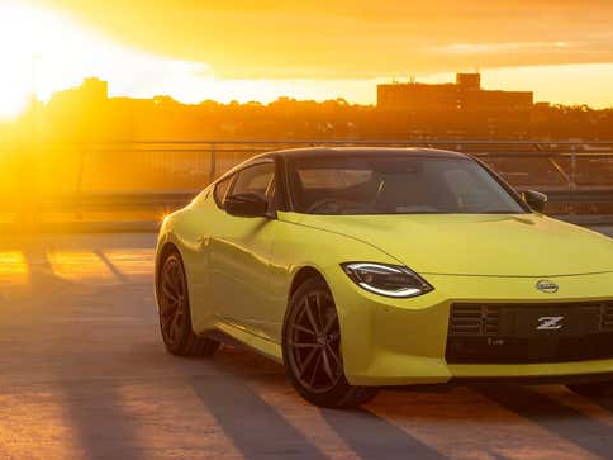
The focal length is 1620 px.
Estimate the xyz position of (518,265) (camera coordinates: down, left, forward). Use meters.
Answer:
(0.18, -1.06, 8.07)

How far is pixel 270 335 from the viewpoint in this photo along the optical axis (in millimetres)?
9010

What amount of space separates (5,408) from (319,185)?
92.1 inches

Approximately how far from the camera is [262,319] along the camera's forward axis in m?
9.08

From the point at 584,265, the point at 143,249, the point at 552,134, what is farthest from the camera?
the point at 552,134

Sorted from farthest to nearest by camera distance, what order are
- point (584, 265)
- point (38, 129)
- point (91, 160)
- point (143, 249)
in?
point (38, 129) > point (91, 160) > point (143, 249) > point (584, 265)

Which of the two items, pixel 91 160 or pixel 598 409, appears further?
pixel 91 160

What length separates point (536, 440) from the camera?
24.3ft

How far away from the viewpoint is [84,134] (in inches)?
1791

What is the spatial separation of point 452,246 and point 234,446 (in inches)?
69.2

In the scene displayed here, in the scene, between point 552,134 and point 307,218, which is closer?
point 307,218

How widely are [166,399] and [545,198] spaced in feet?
8.51

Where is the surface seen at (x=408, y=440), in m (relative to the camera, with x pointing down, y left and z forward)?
(0.96, -0.46, 7.37)

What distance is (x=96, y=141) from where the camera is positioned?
96.6 ft

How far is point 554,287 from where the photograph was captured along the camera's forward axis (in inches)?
313

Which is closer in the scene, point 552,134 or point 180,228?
point 180,228

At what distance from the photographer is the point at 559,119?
152ft

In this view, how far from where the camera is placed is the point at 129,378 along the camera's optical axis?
30.7 feet

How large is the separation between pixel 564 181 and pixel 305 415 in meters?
23.2

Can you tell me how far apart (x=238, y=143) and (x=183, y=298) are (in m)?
20.1

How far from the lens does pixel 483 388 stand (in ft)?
29.3

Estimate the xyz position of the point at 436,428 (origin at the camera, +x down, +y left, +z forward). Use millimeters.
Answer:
(944, -616, 7679)

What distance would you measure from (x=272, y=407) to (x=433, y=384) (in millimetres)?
893
